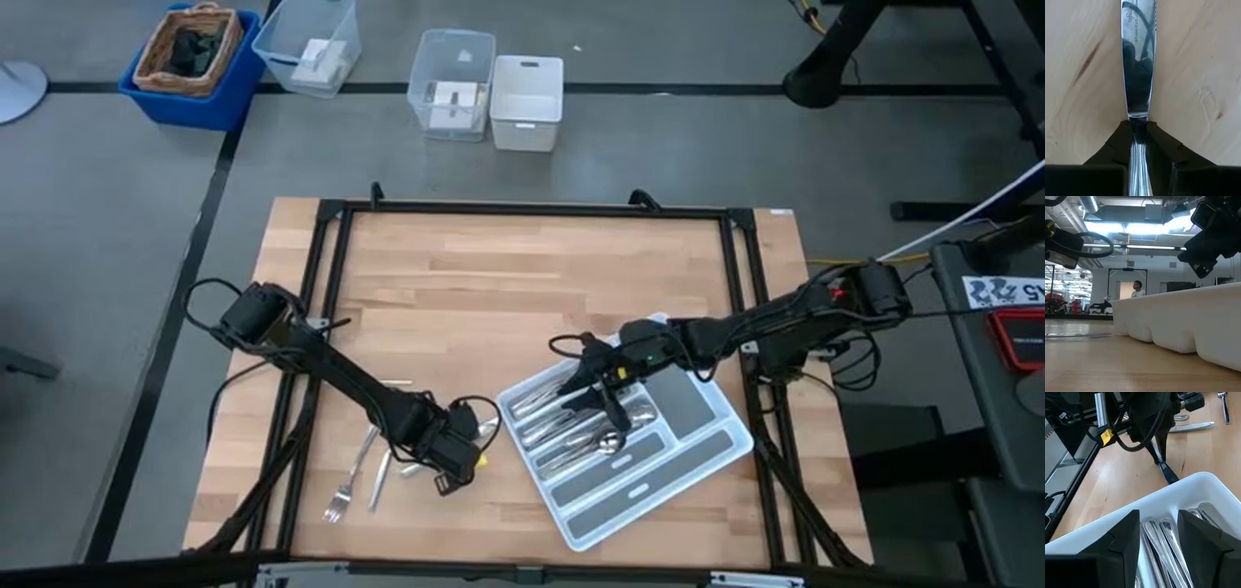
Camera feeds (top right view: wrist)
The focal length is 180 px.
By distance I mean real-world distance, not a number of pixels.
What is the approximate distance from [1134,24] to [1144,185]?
9.2 cm

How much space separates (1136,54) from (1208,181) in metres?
0.066

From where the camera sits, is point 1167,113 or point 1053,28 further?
point 1167,113

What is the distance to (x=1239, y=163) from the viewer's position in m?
0.125

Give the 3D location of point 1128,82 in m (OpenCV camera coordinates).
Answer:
(-0.008, -0.008, 0.092)

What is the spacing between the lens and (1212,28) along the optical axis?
10.3cm

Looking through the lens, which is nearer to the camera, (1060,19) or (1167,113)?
(1060,19)

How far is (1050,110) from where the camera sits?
0.313ft

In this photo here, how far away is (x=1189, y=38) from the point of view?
10.1 cm

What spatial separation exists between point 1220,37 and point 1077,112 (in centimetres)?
9.1

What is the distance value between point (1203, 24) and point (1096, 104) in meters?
0.074

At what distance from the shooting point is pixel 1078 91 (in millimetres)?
96

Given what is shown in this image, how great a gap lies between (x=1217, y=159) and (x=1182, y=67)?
0.213 feet

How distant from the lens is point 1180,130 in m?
0.112

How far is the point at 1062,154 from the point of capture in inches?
4.02

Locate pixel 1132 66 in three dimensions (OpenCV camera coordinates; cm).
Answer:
(-0.6, -1.6, 9.0)

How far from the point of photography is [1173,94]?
10.7 centimetres

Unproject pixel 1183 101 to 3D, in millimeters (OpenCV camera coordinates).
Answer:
(23, 2, 108)

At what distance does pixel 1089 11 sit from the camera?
0.292 feet

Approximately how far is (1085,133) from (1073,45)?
5.1cm

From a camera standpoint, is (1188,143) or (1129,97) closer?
(1129,97)
